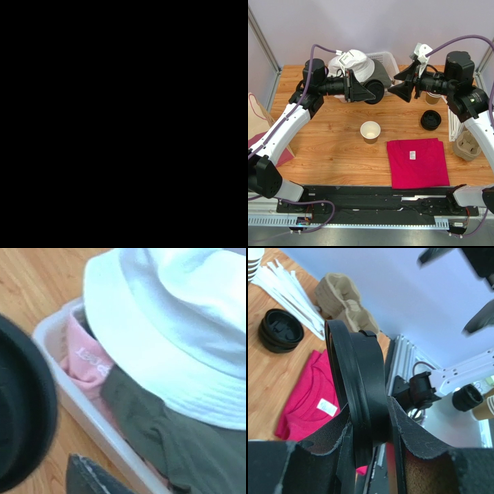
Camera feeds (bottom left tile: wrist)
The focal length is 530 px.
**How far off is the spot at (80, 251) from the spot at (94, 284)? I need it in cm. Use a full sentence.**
Measured in 3D, the distance from the spot at (94, 284) to the spot at (80, 251) is 24.0 centimeters.

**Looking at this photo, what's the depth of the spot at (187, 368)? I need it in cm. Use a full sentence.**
Relative to the camera, the spot at (187, 368) sits at a depth of 53.3 centimeters.

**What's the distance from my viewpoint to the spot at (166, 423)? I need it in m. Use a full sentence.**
The camera sees the spot at (166, 423) at a depth of 0.492 meters.

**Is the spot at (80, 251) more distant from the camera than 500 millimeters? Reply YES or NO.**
YES

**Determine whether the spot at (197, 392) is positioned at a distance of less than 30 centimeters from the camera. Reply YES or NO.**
NO

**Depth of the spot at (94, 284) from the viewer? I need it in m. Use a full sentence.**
The camera is separated from the spot at (94, 284) by 0.581 meters.

